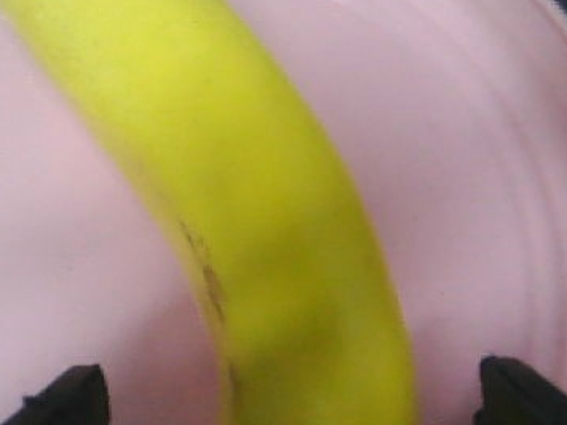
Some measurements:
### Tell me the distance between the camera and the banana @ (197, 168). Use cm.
15.3

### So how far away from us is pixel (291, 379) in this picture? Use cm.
14.5

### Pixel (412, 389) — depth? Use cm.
15.7

